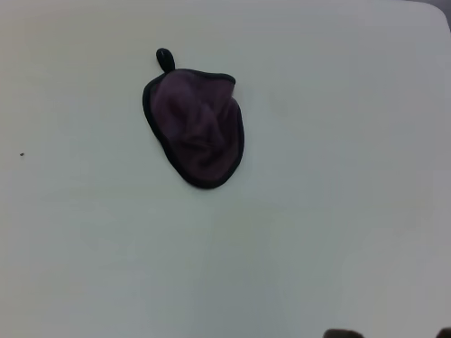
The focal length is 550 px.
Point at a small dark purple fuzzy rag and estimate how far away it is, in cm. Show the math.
Position in the image: (191, 109)
Edge pixels: (143, 102), (243, 143)
Apparent size = √((243 - 143)² + (143 - 102)²) = 108 px
True size ≈ 12.5 cm
Distance = focal length · true size / apparent size = 550 · 12.5 / 108 = 63.7 cm
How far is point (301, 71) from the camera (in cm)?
68.2
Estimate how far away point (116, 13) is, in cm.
71.6
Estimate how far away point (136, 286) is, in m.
0.514
